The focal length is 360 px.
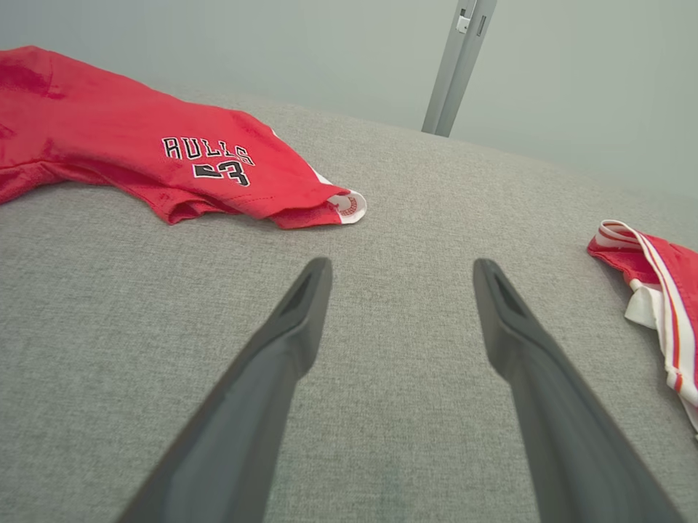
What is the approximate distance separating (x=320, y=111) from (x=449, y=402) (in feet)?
1.137

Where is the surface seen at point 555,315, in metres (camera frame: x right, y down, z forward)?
(0.135, 0.036, 0.221)

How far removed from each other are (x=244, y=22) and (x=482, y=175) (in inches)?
20.69

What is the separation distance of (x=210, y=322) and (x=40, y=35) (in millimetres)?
756

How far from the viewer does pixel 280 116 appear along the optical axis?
0.374 metres

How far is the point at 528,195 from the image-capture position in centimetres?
34.2

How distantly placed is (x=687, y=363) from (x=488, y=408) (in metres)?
0.133

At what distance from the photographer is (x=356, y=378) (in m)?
0.178

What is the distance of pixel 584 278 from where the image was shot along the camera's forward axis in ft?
0.833

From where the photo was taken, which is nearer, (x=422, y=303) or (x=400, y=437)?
(x=400, y=437)

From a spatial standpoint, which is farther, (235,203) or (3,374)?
(235,203)

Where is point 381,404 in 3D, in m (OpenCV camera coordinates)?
(0.016, 0.069, 0.172)

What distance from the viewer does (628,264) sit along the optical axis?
24.8 cm

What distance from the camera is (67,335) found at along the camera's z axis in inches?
6.79

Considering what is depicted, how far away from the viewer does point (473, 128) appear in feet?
2.498

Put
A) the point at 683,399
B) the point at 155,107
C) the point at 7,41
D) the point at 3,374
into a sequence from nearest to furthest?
the point at 3,374 < the point at 683,399 < the point at 155,107 < the point at 7,41

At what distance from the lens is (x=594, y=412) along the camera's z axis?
0.197 ft

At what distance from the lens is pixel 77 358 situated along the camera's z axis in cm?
16.7

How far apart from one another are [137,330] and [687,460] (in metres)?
0.294

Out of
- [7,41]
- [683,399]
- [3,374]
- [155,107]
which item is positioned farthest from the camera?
[7,41]

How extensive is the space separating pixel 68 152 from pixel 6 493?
180 millimetres

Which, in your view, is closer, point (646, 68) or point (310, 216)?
point (310, 216)

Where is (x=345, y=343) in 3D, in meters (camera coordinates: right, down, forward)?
(-0.002, 0.043, 0.190)
